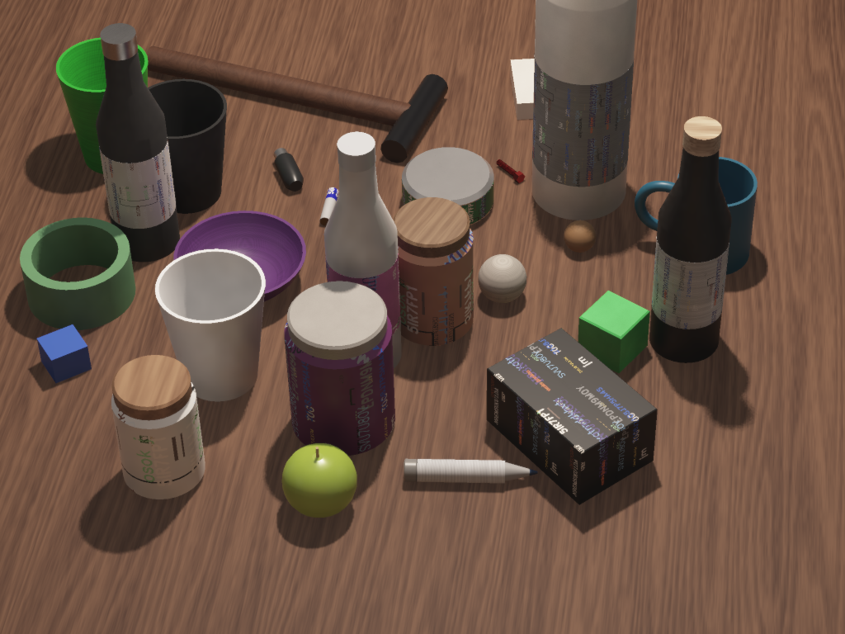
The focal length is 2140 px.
Question: what's the real distance the spot at pixel [158, 517] to the hammer at [314, 95]
Answer: 1.8 ft

Question: Distance from camera to the hammer at [314, 95] minus distance to the jar at [435, 271]: what is it?
Answer: 1.0 ft

Question: Guess how far the spot at pixel [603, 498] is from the lens.
Answer: 5.6 ft

Question: From this vantage point, how far off is the spot at pixel [238, 151]?
Answer: 6.7 ft

Question: Please report the distance between the lens and the block at [63, 353].
Answer: 5.9 ft

